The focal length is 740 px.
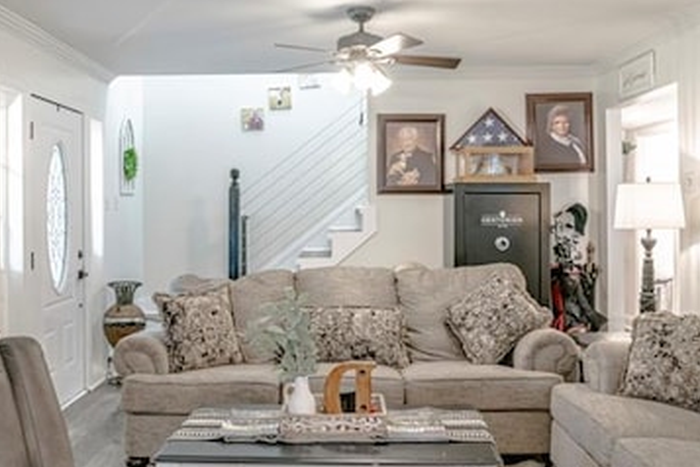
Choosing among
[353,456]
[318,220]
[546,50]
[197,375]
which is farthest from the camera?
[318,220]

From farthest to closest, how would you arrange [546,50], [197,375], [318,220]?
[318,220] > [546,50] > [197,375]

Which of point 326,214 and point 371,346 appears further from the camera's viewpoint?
point 326,214

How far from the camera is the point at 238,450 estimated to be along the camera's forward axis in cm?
290

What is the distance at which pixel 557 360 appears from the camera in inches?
163

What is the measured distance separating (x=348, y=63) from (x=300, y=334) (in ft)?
5.84

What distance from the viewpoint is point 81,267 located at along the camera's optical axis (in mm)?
5724

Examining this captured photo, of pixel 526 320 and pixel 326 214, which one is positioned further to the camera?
pixel 326 214

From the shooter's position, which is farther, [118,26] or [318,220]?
[318,220]

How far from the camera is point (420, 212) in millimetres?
6233

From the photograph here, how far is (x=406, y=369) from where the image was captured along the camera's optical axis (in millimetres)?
4271

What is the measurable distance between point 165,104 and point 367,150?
2392 millimetres

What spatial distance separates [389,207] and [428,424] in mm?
3265

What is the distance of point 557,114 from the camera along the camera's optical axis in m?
6.16

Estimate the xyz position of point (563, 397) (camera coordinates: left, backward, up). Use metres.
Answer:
(-1.05, -3.71, -0.81)

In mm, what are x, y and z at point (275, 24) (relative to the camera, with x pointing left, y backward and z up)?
(465, -4587, 1304)

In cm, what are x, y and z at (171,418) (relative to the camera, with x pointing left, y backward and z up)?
(94, -393, -97)

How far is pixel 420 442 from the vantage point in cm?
296

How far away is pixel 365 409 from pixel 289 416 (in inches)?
13.6

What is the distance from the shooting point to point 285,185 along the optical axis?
7.41 metres

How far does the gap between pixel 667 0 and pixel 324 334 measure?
2.74 meters

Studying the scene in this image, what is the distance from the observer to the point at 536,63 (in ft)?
19.4

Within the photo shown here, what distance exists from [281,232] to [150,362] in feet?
11.5
